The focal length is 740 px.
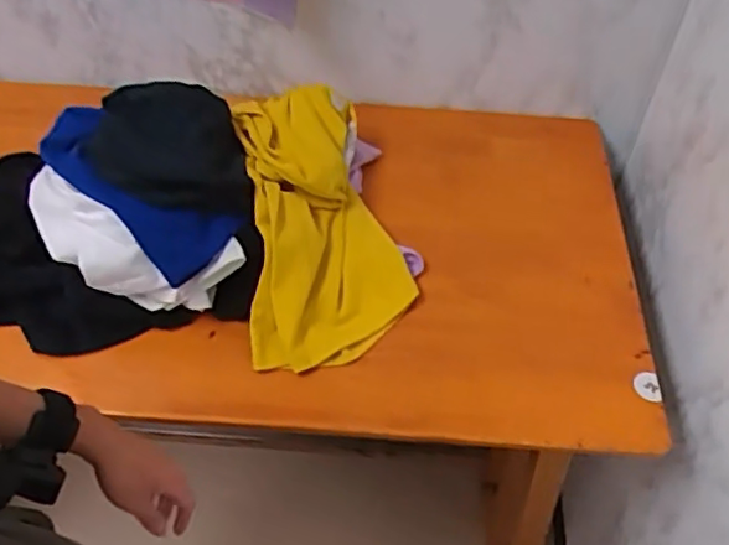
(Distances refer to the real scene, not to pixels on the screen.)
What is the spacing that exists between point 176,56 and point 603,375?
2.537 feet

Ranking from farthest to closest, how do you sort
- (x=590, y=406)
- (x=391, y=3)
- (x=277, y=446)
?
(x=277, y=446)
(x=391, y=3)
(x=590, y=406)

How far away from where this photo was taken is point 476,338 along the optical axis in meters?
0.889

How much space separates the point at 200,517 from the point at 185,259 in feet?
2.355

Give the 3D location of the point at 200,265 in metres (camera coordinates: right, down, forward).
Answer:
(-0.189, -0.008, 0.854)

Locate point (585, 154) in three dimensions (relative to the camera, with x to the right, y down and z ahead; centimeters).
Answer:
(32.6, -17.4, 109.4)

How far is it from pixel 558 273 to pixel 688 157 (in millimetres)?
237

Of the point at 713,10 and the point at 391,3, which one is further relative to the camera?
the point at 391,3

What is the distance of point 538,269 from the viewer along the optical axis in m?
0.945

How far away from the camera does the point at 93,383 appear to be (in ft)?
2.777

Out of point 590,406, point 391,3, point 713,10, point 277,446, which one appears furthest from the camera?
point 277,446

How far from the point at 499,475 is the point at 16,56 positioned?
3.649ft

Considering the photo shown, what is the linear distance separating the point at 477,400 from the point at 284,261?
27.6 cm

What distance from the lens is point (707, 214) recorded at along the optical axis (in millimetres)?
914

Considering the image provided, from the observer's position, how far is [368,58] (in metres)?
1.158

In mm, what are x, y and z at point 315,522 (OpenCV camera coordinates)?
(-94, 478, 1421)

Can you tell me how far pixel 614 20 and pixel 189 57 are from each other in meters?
0.623

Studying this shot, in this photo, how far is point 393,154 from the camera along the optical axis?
1.085 m

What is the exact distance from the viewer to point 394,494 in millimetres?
1427

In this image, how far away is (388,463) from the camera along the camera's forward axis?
4.684ft

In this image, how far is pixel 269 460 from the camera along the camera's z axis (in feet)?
4.687

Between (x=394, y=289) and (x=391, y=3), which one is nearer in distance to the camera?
(x=394, y=289)

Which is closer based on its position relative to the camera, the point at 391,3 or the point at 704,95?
the point at 704,95
